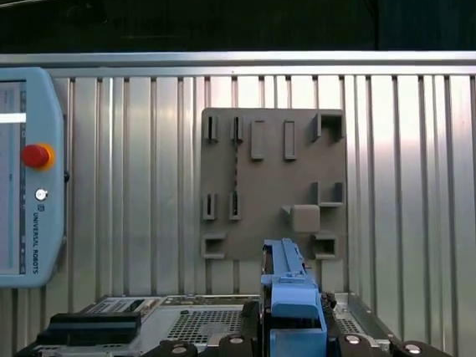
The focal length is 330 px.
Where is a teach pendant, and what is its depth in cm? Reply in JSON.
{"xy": [30, 178], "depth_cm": 43.3}
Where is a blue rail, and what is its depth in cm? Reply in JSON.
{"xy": [288, 290], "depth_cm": 13.2}
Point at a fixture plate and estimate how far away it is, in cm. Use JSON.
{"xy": [273, 178], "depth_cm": 47.2}
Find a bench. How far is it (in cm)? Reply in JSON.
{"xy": [418, 186], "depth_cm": 48.6}
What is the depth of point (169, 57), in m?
0.483
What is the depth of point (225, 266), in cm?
47.5
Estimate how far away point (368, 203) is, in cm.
48.4
